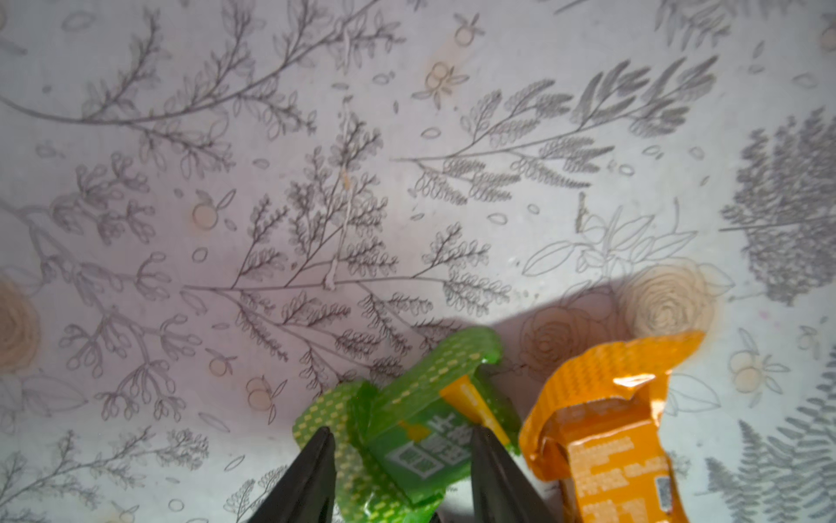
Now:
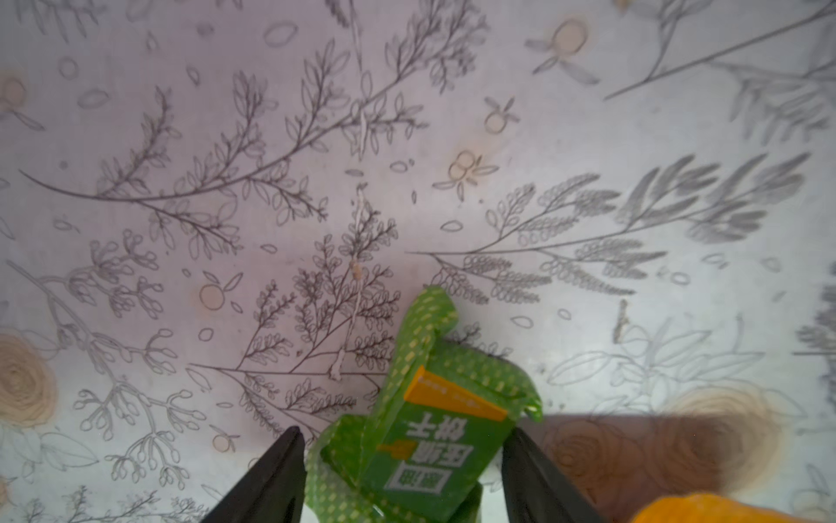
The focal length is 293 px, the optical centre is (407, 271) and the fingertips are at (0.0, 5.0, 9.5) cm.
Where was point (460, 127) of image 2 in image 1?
[433, 41]
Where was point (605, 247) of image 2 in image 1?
[564, 145]
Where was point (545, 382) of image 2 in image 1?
[520, 274]
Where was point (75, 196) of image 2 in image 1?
[60, 121]
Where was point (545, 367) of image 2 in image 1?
[519, 260]
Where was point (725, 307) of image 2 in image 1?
[664, 193]
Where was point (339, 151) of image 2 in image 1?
[325, 67]
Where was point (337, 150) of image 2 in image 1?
[323, 65]
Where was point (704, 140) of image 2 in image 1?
[636, 48]
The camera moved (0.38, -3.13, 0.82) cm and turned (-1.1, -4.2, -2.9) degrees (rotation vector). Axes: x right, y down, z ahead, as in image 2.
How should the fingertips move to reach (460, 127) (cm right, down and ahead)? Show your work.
In image 1: (433, 41)
Lens distortion: small, but non-square pixels can throw off triangulation
Depth ≈ 8.1 cm
Right of the camera ≈ 1.5 cm
Down from the camera ≈ -3.7 cm
From the fingertips = (right, down, depth) - fingertips = (1.5, -3.7, 8.1) - (0.0, 5.0, 9.5) = (1.5, -8.7, -1.4) cm
Would the fingertips close on that exact spot? no
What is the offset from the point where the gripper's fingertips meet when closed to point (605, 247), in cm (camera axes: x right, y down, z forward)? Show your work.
In image 1: (564, 145)
Lens distortion: small
Corrected for the turn = (564, 145) rotated by (1.1, 4.2, 2.9) degrees = (601, 142)
Disparity in y = 142 - 247 = -105 px
Pixels from centre = 142 - 271 = -129 px
Depth = (focal length * move down - pixels from centre * move ahead) / disparity = (293 * (-3.13) - (-129) * 0.82) / (-105) = (-917.09 - (-105.78)) / (-105) = -811.31 / (-105) = 7.7 cm
Right of the camera = (x - centre x) * depth / focal length = (605 - 407) * 7.7 / 293 = 5.2 cm
Down from the camera = (y - centre y) * depth / focal length = (247 - 271) * 7.7 / 293 = -0.6 cm
From the fingertips = (right, down, depth) - fingertips = (5.2, -0.6, 7.7) - (0.0, 5.0, 9.5) = (5.2, -5.6, -1.8) cm
Would the fingertips close on that exact spot? no
